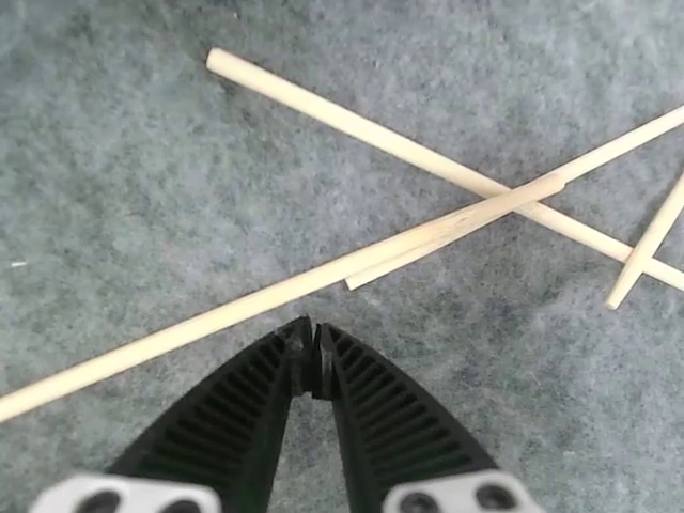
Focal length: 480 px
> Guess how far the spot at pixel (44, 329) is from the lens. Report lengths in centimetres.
12.3
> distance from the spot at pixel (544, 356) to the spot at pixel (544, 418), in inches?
0.8
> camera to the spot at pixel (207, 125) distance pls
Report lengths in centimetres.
13.1
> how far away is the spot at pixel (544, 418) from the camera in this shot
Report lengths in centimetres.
16.4
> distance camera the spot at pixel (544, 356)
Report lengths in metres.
0.162
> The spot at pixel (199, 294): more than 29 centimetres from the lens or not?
No
